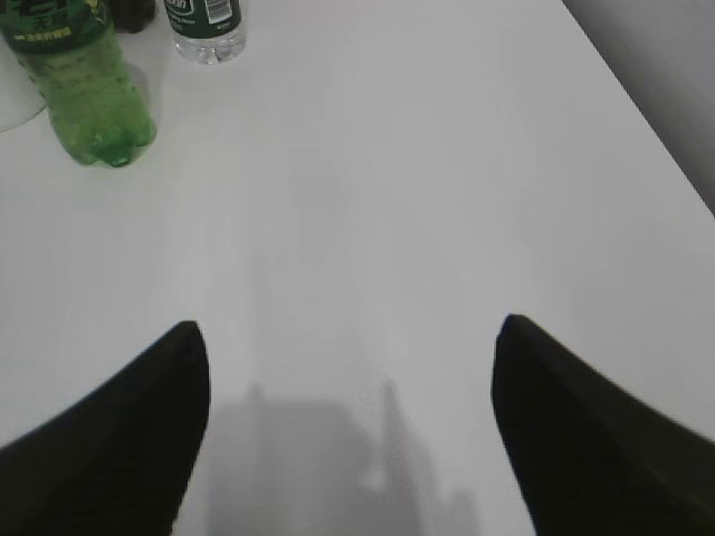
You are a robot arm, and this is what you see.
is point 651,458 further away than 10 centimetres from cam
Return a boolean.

False

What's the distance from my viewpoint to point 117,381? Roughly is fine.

9 centimetres.

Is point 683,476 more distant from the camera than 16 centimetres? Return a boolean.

False

